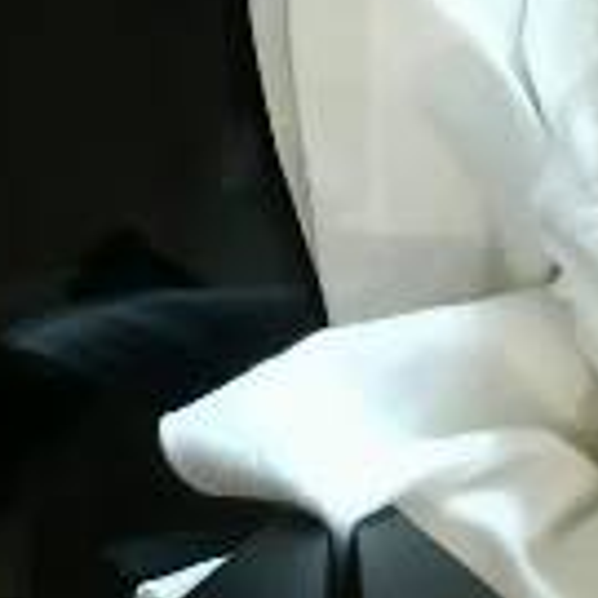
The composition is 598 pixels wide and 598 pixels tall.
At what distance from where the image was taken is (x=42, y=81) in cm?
19.5

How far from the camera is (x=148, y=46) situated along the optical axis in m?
0.201

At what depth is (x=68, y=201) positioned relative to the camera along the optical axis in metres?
0.200

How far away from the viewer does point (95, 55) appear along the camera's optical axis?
0.197 m

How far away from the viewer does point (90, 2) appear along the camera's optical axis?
19.5 cm

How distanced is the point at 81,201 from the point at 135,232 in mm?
11

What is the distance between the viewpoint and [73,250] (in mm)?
201

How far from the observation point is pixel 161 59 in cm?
20.3

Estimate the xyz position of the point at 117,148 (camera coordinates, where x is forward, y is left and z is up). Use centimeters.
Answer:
(20.3, 3.4, 2.8)

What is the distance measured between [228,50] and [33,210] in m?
0.048

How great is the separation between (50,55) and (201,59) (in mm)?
28

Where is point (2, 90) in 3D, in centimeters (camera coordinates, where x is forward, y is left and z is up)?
(19.2, 5.3, 3.7)

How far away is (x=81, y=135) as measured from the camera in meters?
0.200

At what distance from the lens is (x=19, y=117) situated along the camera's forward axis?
19.4 centimetres

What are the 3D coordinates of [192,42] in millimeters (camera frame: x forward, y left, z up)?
(204, 20, 49)
